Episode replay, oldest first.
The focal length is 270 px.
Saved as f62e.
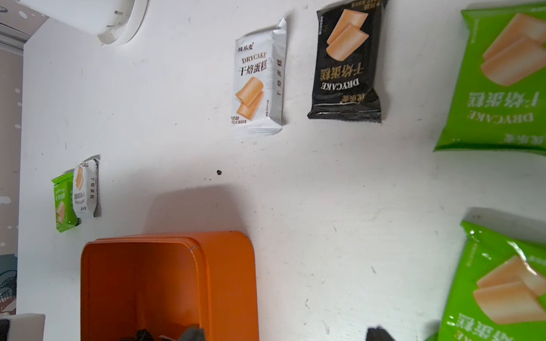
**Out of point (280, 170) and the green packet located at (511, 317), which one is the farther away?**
Point (280, 170)

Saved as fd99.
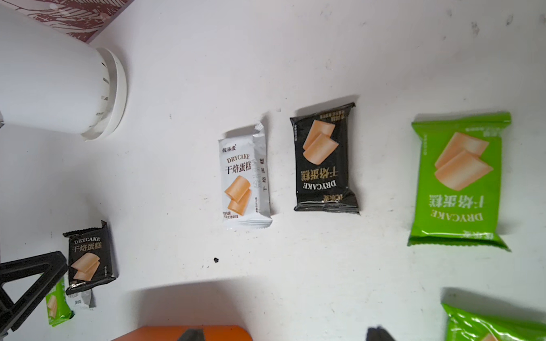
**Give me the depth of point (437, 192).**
Roughly 17 centimeters

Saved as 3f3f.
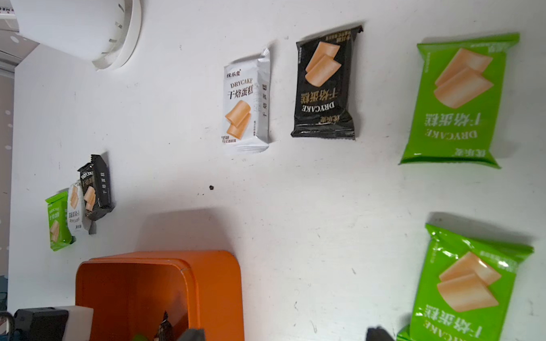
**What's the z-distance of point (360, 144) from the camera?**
Roughly 20 centimeters

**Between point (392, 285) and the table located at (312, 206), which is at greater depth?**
The table located at (312, 206)

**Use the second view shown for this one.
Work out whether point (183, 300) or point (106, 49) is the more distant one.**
Point (106, 49)

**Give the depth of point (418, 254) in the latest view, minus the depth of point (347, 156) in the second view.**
-3 centimeters

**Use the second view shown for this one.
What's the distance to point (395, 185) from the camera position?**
Roughly 19 centimeters

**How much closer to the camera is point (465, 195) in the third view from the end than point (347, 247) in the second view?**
5 centimeters

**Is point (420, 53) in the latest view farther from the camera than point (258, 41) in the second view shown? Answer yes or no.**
No

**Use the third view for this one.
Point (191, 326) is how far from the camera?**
Roughly 20 centimeters

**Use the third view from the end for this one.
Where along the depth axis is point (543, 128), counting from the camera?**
Roughly 13 centimeters

